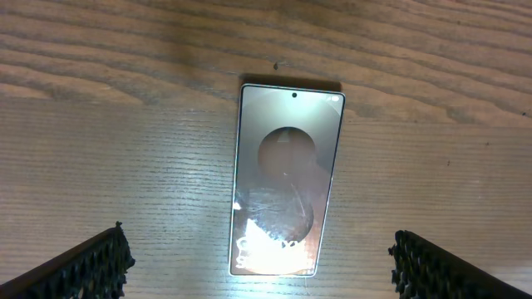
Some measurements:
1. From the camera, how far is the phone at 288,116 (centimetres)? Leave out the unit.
20.0
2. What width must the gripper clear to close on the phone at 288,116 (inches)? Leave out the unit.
3.1
